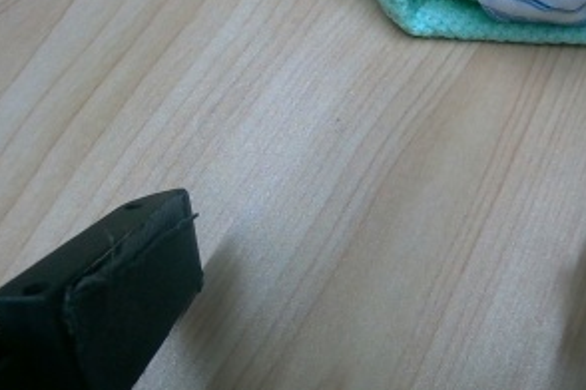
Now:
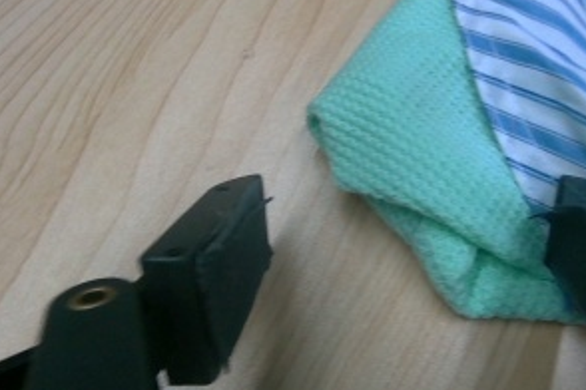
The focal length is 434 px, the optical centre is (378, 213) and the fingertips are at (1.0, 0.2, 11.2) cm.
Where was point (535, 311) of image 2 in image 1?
[467, 28]
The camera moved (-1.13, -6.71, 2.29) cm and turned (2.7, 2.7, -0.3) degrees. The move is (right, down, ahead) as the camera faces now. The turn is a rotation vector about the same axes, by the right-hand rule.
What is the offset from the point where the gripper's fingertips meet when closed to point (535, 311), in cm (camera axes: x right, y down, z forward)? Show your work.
Match in image 1: (467, 28)
Lens distortion: small
Without the rotation = (467, 28) rotated by (-2.7, -2.7, 0.3) degrees = (445, 54)
Disparity in y = 54 - 311 = -257 px
Pixels from centre = 54 - 213 = -159 px
Depth = (focal length * move down - pixels from centre * move ahead) / disparity = (434 * (-6.71) - (-159) * 2.29) / (-257) = (-2912.14 - (-364.11)) / (-257) = -2548.03 / (-257) = 9.9 cm
Right of the camera = (x - centre x) * depth / focal length = (535 - 378) * 9.9 / 434 = 3.6 cm
Down from the camera = (y - centre y) * depth / focal length = (311 - 213) * 9.9 / 434 = 2.2 cm
Offset = (right, down, depth) - fingertips = (3.6, 2.2, 9.9) - (1.0, 0.2, 11.2) = (2.6, 2.0, -1.3) cm
Between the fingers? maybe
